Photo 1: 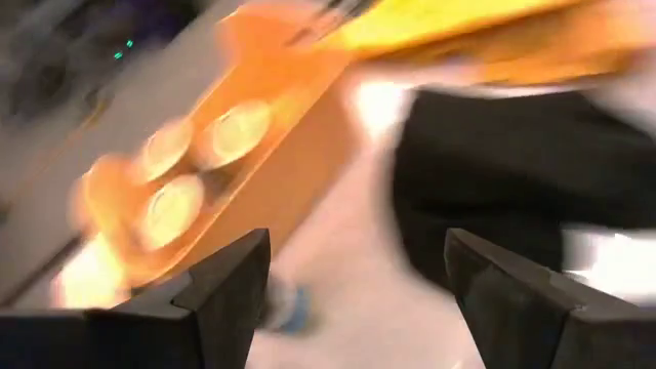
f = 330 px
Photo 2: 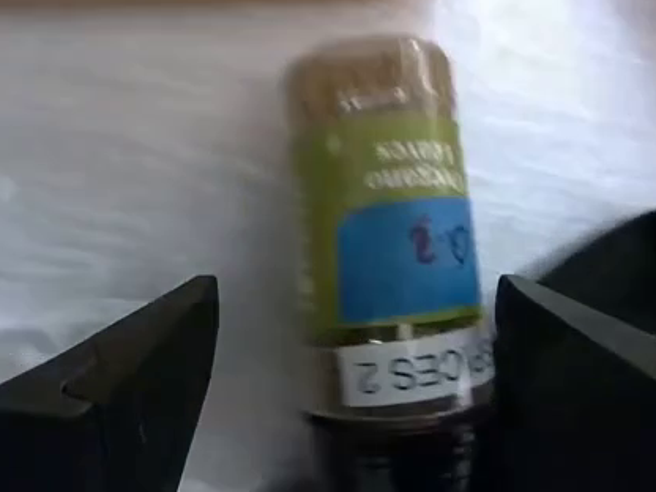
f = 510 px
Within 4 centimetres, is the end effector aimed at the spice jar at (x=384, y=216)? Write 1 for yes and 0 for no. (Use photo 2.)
1
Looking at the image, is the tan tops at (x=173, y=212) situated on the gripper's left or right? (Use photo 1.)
left
